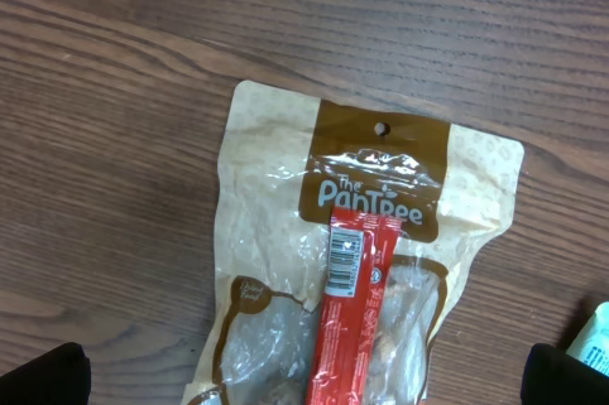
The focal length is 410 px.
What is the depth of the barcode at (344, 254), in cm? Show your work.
True size ~ 3.2 cm
Endpoints: (341, 295), (347, 229)
Apparent size = sqrt((347 - 341)**2 + (295 - 229)**2) = 66 px
Distance = focal length * true size / apparent size = 410 * 3.2 / 66 = 19.9 cm
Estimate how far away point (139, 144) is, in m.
0.219
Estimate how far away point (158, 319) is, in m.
0.239
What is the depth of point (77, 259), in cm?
23.2
